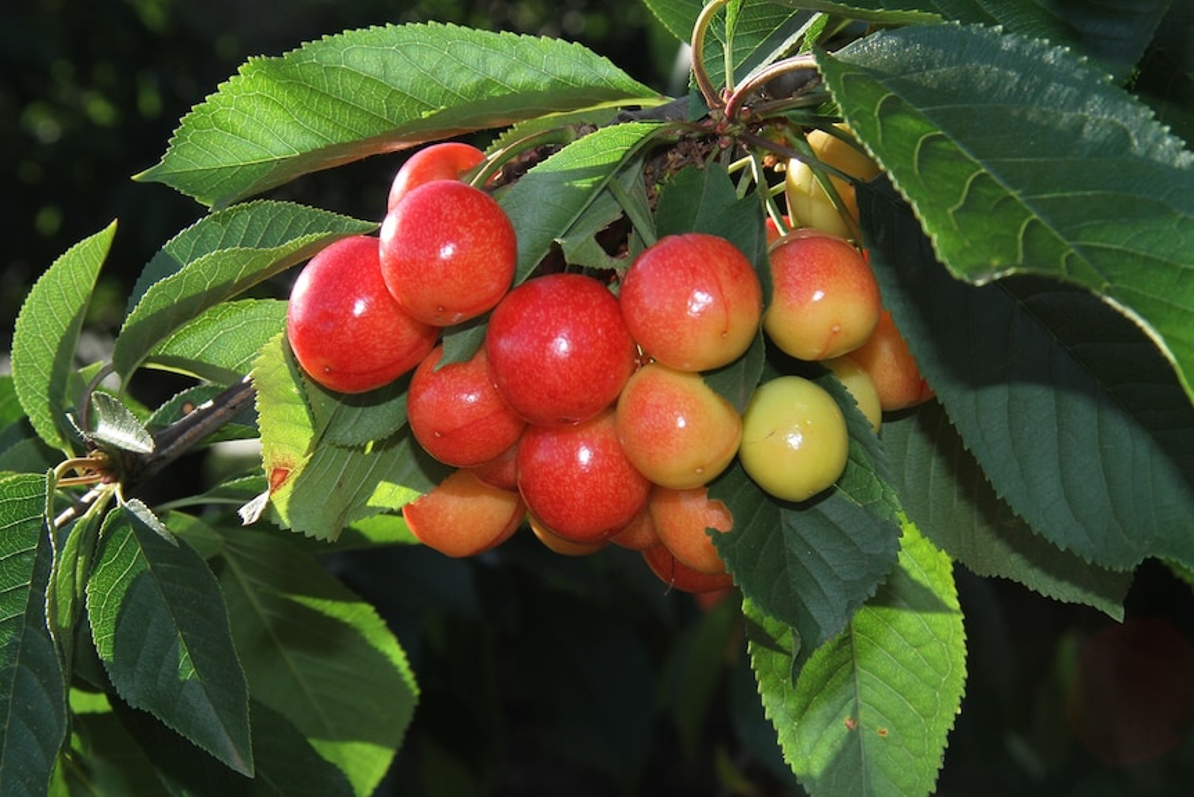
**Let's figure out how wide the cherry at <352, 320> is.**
Around 2.1 cm across.

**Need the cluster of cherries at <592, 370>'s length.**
around 9.2 cm

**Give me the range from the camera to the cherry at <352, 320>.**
The camera is 27.8 cm from the cherry at <352, 320>.

